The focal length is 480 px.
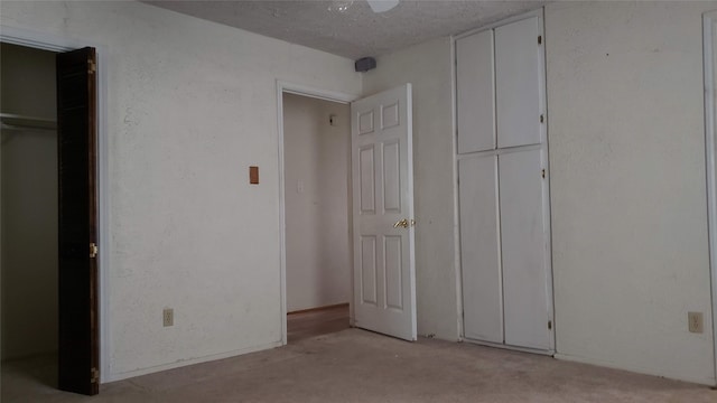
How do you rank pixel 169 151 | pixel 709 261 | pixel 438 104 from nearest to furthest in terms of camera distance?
pixel 709 261
pixel 169 151
pixel 438 104

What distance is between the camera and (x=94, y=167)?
9.07 ft

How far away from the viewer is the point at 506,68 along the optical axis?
3533 mm

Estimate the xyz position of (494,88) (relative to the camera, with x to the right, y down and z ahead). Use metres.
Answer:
(1.02, -0.84, 3.60)

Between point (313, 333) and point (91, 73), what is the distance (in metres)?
2.66

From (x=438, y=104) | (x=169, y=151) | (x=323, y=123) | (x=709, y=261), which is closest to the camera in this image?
(x=709, y=261)

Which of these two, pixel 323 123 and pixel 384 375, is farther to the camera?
pixel 323 123

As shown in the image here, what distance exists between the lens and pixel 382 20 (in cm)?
353

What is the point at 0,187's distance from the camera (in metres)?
3.64

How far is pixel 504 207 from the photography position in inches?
139

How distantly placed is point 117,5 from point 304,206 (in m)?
2.78

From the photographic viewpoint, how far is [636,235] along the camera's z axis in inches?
115

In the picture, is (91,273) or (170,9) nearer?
(91,273)

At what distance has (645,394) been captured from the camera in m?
2.54

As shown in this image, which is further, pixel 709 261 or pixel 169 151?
pixel 169 151

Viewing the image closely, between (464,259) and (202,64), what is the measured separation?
2.46 meters

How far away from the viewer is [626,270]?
116 inches

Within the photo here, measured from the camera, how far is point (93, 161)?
276 centimetres

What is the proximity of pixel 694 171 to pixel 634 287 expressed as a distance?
0.75 metres

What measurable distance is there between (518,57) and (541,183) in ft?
3.06

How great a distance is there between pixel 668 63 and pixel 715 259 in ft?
3.80

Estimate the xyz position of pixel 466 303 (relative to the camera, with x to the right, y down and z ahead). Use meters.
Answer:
(0.85, 0.80, 3.76)

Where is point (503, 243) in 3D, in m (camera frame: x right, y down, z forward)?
(1.07, 0.31, 3.54)
